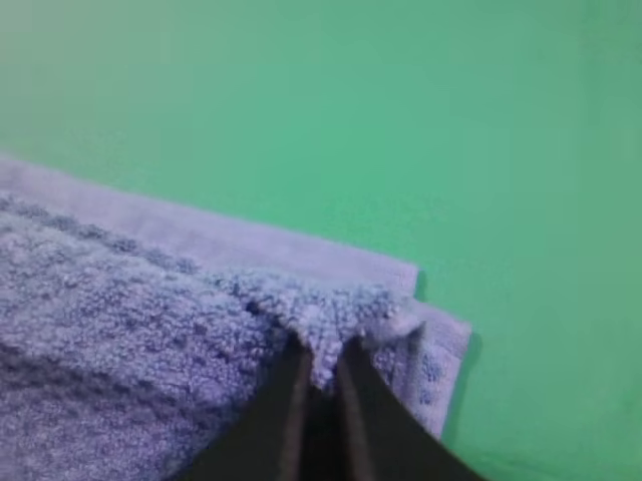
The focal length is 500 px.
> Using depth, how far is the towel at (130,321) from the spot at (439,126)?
Estimated: 14.7 centimeters.
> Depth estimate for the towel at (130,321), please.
It's about 15.0 centimeters away.
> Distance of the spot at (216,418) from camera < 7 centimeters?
No.
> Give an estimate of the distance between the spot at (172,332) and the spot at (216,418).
Somewhere around 3.2 centimeters.
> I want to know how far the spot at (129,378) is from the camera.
The camera is 15.1 centimeters from the spot at (129,378).
